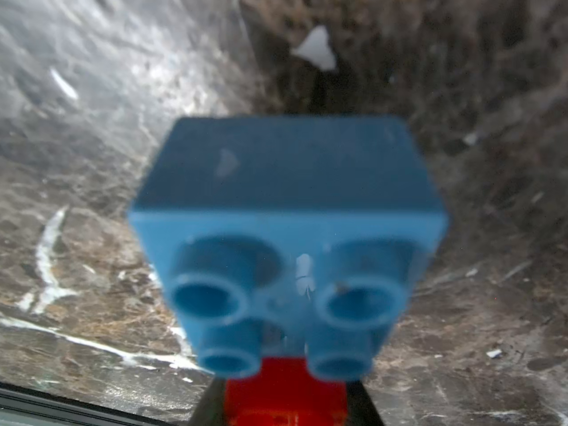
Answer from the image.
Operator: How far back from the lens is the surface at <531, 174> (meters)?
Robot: 0.072
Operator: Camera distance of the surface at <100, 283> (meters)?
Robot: 0.108
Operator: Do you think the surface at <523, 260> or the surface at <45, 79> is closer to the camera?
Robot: surface at <45, 79>
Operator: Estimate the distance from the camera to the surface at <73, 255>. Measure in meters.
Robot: 0.097
